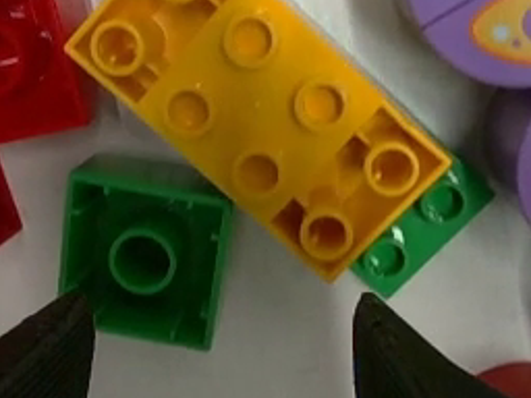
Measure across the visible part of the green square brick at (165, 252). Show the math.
True size ≈ 3.2 cm
Edge pixels: (64, 235), (225, 262)
Apparent size = √((225 − 64)² + (262 − 235)²) = 163 px
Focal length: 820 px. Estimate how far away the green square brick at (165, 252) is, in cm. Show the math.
Distance = focal length × true size / apparent size = 820 × 3.2 / 163 = 16.1 cm
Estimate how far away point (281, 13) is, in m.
0.135
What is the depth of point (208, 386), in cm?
18.7
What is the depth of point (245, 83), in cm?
13.9
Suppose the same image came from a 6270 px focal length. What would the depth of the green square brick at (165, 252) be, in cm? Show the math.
Distance = focal length × true size / apparent size = 6270 × 3.2 / 163 = 123.1 cm
